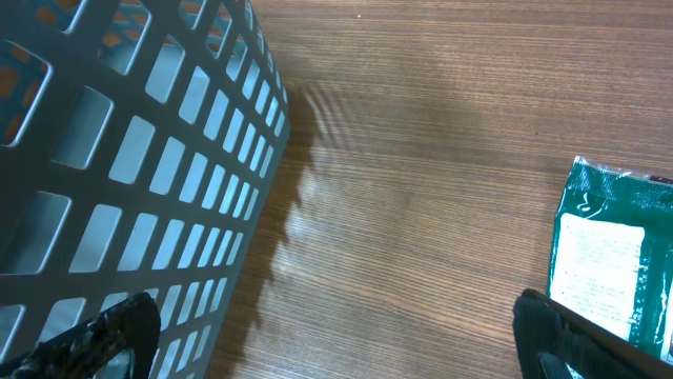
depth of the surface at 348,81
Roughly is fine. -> From the lens, the surface at 348,81 is about 34cm away.
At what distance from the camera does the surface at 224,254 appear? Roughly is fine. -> The surface at 224,254 appears at a camera distance of 25cm.
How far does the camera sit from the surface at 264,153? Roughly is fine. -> The depth at the surface at 264,153 is 27cm.
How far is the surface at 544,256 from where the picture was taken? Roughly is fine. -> The estimated depth of the surface at 544,256 from the camera is 27cm.
